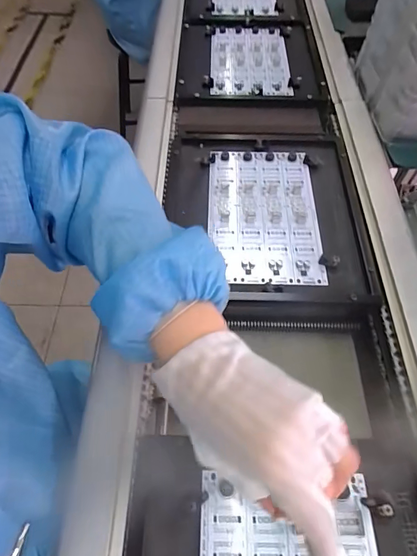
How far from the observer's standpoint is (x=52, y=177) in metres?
0.273

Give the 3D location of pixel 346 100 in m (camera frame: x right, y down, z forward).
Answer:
(0.211, -0.272, 0.566)

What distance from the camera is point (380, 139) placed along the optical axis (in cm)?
52.4

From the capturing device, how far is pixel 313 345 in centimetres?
44.6

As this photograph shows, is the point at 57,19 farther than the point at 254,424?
Yes

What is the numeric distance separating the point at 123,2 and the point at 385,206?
1.163 m

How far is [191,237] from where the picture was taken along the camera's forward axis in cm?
26.0

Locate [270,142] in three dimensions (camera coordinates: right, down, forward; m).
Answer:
(0.086, -0.189, 0.515)

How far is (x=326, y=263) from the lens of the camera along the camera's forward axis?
40.7 centimetres

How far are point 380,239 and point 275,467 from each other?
317 mm

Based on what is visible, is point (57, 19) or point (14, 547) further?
point (57, 19)

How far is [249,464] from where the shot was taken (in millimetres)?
205

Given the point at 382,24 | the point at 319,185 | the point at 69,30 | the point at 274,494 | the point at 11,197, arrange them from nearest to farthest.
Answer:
the point at 274,494, the point at 11,197, the point at 319,185, the point at 382,24, the point at 69,30

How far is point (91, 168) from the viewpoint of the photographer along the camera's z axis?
0.301m

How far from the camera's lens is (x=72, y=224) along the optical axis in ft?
0.956

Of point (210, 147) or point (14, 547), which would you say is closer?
point (14, 547)

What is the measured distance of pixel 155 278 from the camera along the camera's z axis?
23.5 centimetres

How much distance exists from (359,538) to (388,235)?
30.3 cm

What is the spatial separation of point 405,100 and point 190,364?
1.457 feet

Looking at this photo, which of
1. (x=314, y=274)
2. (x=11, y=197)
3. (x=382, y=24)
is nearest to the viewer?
(x=11, y=197)

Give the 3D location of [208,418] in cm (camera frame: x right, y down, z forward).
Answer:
(0.0, 8.5, 22.2)

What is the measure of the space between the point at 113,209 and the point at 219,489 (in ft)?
0.775

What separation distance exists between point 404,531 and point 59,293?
1151 mm
